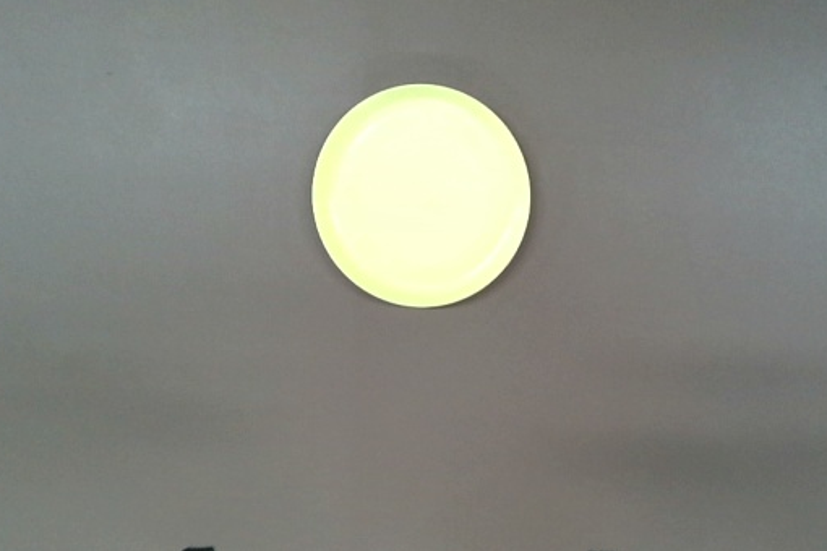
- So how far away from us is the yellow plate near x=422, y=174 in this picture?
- The depth is 541 millimeters.
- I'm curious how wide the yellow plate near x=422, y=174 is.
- Around 186 millimeters, I'd say.
